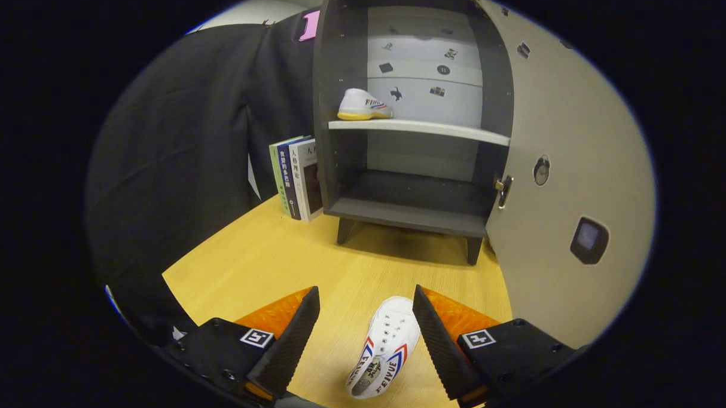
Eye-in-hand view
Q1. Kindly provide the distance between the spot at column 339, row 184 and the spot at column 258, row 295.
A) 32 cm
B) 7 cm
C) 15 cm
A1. A

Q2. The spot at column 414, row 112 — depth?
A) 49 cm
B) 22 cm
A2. A

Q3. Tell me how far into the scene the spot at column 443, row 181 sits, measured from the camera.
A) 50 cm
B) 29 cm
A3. A

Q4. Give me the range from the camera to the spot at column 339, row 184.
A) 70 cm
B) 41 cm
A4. B

